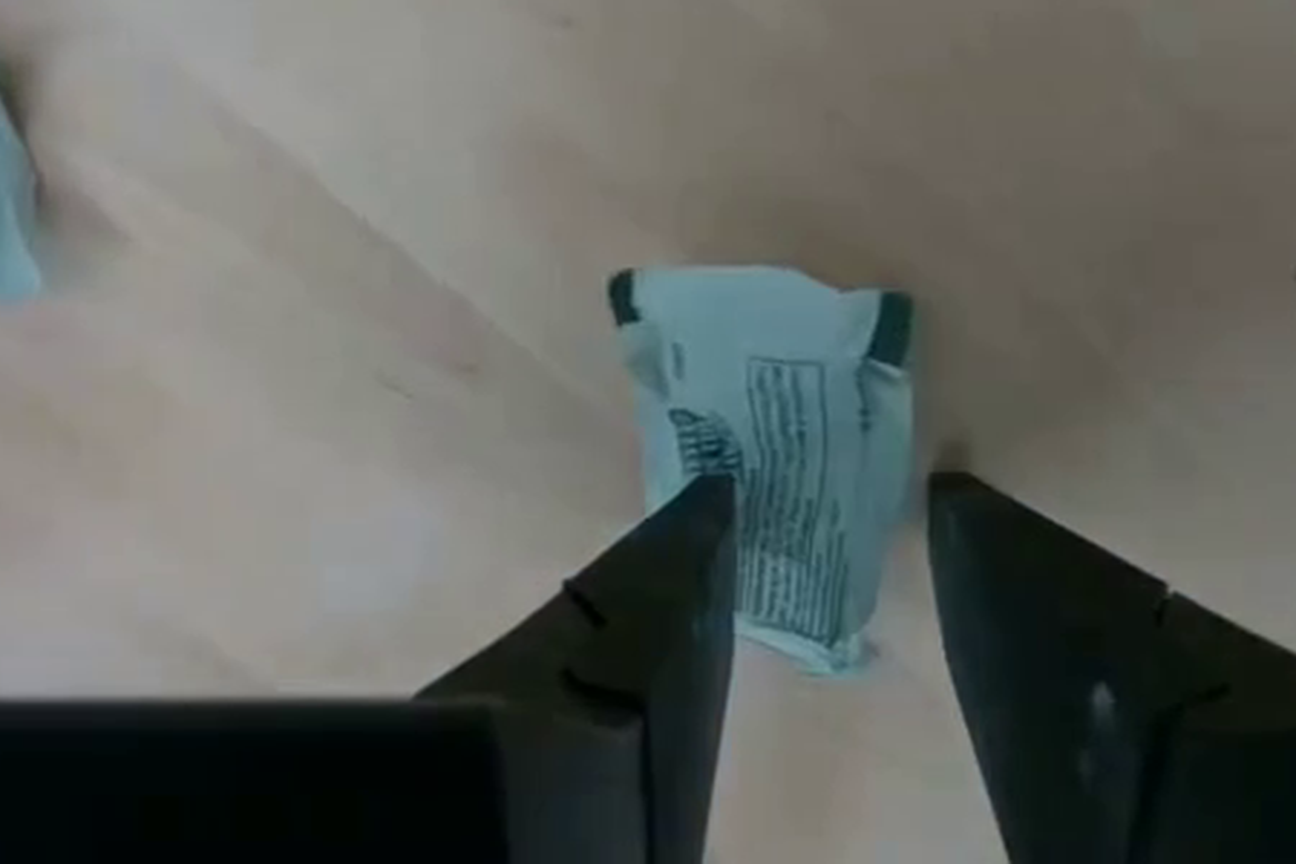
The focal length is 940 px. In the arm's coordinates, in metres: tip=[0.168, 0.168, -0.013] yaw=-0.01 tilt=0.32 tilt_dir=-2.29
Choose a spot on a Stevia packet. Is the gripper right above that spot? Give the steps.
Stevia packet: at (773, 482)
Where the gripper would land: (831, 509)
Offset right in the image ≈ -0.006 m
Offset up in the image ≈ 0.009 m
Image right, in the arm's axes = (cos(yaw), sin(yaw)) = (cos(-0.01), sin(-0.01)) = (1.000, -0.010)
Image up, in the arm's axes = (-sin(yaw), cos(yaw)) = (0.010, 1.000)
Move = offset right * image right + offset up * image up = -0.006 * (1.000, -0.010) + 0.009 * (0.010, 1.000) = (-0.006, 0.009) m
Goal = tip + move = (0.168, 0.168) + (-0.006, 0.009) = (0.162, 0.177) m
Distance to move = sqrt((-0.006)^2 + 0.009^2) = 0.011 m
Lined up (within 0.02 m)? 0.011 < 0.02, so yes
